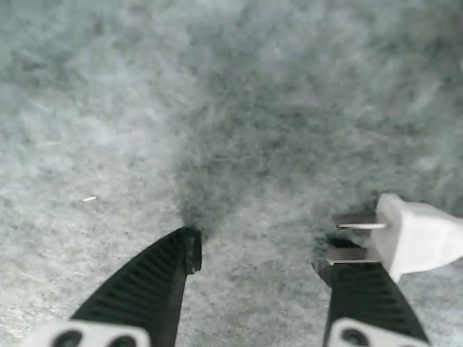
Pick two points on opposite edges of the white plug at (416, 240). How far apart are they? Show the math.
True size ≈ 2.2 cm
Endpoints: (410, 272), (425, 203)
Size in the image = √((425 - 410)² + (272 - 203)²) = 71 px
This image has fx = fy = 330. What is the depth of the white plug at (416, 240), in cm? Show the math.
Distance from the camera = focal length × true size / size in the image = 330 × 2.2 / 71 = 10.2 cm
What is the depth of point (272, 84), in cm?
8.1
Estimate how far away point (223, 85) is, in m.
0.082
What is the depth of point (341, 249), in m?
0.108
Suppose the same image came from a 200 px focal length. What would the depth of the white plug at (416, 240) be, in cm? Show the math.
Distance from the camera = focal length × true size / size in the image = 200 × 2.2 / 71 = 6.2 cm
